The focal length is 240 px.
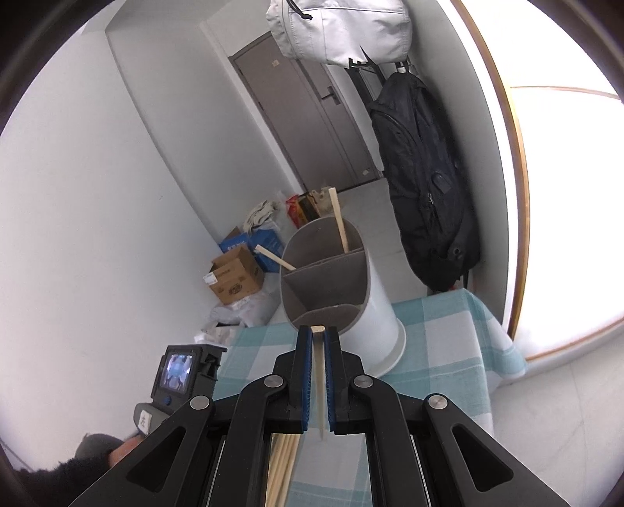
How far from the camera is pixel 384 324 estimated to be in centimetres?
24.6

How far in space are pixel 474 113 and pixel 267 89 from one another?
8.407 ft

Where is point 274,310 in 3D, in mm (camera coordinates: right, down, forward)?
(-233, 210, 1266)

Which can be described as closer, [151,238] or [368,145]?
[151,238]

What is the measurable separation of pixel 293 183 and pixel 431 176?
2402mm

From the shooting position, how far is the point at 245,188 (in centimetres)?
183.5

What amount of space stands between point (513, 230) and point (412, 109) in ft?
0.824

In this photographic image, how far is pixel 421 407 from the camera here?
63mm

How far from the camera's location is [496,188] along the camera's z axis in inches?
9.38

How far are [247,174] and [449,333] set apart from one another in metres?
2.010

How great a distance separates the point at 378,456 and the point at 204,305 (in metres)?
1.380

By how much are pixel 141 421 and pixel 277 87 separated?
2721 mm

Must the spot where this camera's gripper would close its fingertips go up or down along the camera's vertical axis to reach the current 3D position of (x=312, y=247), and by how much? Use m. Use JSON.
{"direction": "up", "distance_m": 0.065}

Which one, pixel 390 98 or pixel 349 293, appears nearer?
pixel 349 293

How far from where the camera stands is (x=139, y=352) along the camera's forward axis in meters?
0.836

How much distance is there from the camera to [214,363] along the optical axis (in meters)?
0.226

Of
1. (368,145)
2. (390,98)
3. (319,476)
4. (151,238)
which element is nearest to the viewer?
(319,476)

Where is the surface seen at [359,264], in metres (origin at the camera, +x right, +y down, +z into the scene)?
(0.043, -0.007, 0.248)

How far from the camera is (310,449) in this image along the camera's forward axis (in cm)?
22.7

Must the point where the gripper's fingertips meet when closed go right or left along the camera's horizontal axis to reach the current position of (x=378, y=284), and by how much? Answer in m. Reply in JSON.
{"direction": "right", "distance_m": 0.060}

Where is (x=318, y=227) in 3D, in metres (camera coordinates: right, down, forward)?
(0.001, -0.052, 0.283)

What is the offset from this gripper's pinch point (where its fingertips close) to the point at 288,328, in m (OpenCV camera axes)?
(-0.057, 0.070, 0.305)

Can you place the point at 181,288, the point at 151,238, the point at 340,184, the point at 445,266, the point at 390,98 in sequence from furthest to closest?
the point at 340,184
the point at 181,288
the point at 151,238
the point at 445,266
the point at 390,98

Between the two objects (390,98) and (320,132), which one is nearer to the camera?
(390,98)

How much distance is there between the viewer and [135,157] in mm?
934

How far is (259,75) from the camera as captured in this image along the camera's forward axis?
73.31 inches

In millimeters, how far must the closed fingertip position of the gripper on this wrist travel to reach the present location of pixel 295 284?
162
